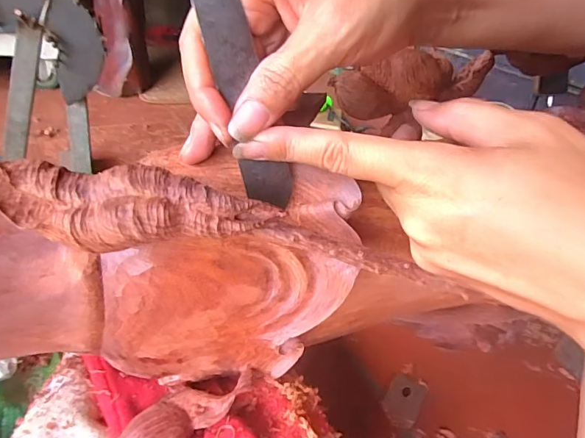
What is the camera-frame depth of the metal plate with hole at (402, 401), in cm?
43.0
